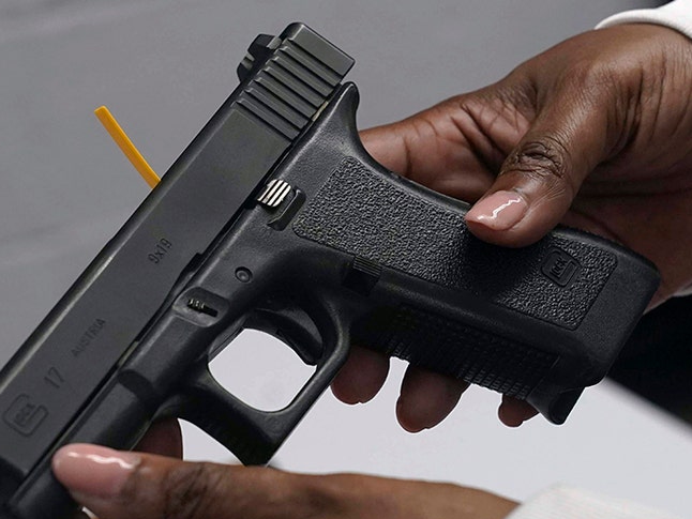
the pistol grip range from camera: 550 millimetres.
the glock pistol depth value: 546 millimetres.
the point at (667, 155) distance from lens: 639 millimetres.
the point at (98, 417) observed depth: 503 millimetres.
measured distance the pistol grip at (464, 276) to the glock pistol at (283, 280): 51 millimetres.
the point at (658, 72) depth estimate: 624 millimetres.
the point at (622, 178) z distance from camera: 652 millimetres.
